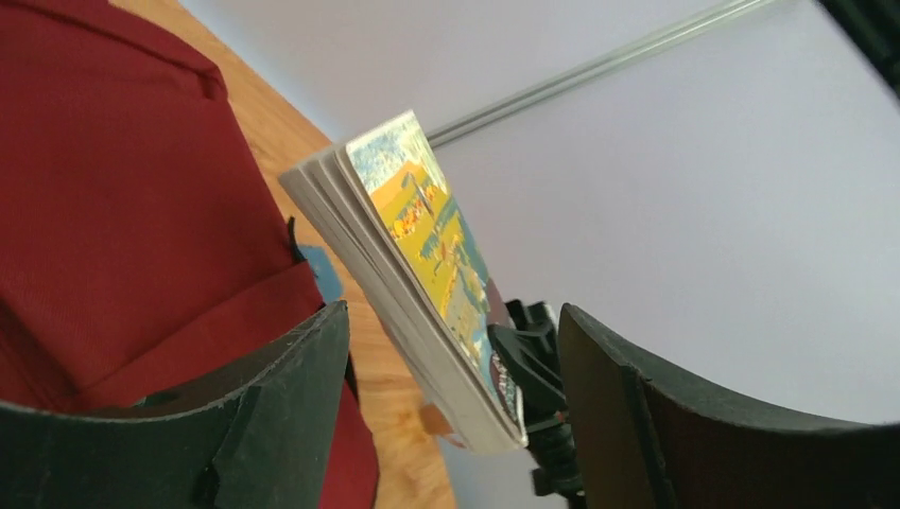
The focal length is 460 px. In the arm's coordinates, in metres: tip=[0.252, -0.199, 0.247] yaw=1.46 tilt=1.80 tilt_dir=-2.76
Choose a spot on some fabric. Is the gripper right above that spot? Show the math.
Fabric: pixel (154, 283)
Going straight down, the gripper lands at: (86, 465)
Offset right in the picture ≈ -0.043 m (measured parallel to the ground, though from here the point appears right of the landing spot)
Offset up in the picture ≈ 0.082 m
Picture right, in the arm's axes = (cos(yaw), sin(yaw)) = (cos(1.46), sin(1.46)) = (0.111, 0.994)
Picture up, in the arm's axes = (-sin(yaw), cos(yaw)) = (-0.994, 0.111)
Move = offset right · picture right + offset up · picture up = -0.043 · (0.111, 0.994) + 0.082 · (-0.994, 0.111) = (-0.086, -0.034) m
New position = tip + move = (0.252, -0.199) + (-0.086, -0.034) = (0.166, -0.233) m
Length of the move = √((-0.086)² + (-0.034)²) = 0.092 m
Lined up (within 0.02 m)? 0.092 ≥ 0.02, so no
